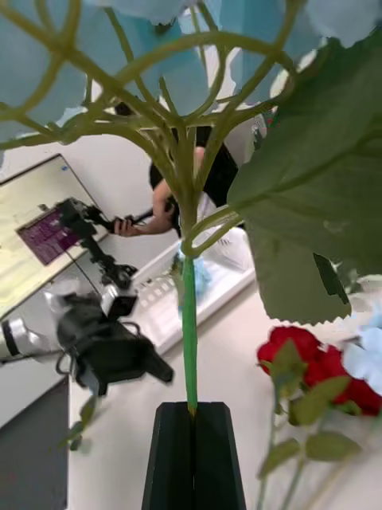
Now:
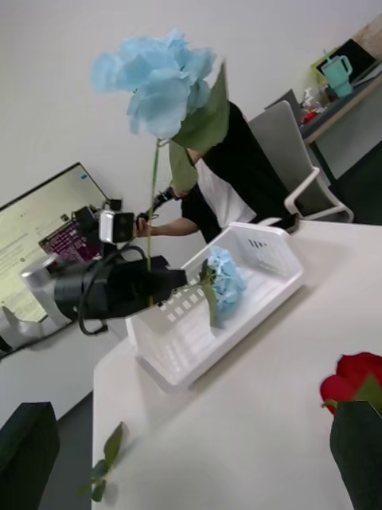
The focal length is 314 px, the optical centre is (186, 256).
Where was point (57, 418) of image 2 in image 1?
[26, 406]
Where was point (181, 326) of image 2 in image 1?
[152, 310]
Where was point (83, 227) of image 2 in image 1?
[65, 218]
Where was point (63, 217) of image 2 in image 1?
[42, 206]
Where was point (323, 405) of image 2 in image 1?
[258, 364]
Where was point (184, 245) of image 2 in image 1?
[159, 241]
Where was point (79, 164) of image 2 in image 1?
[59, 155]
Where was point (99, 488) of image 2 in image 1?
[76, 441]
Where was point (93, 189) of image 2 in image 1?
[73, 181]
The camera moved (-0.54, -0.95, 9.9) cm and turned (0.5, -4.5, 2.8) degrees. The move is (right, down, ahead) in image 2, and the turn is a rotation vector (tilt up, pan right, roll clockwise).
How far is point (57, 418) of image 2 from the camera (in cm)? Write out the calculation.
Same point in image 1: (26, 406)
Lens distortion: small
With the camera's turn undone = (26, 406) rotated by (-0.5, 4.5, -2.8) degrees = (63, 411)
Shift in y = 411 − 418 = -7 px, too small to triangulate
Estimated depth ≈ 242.5 cm
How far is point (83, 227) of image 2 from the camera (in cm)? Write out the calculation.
Same point in image 1: (65, 218)
Lens distortion: small
With the camera's turn undone = (65, 218) rotated by (-0.5, 4.5, -2.8) degrees = (91, 227)
Shift in x = 91 − 83 = 8 px, too small to triangulate
Estimated depth ≈ 95.0 cm
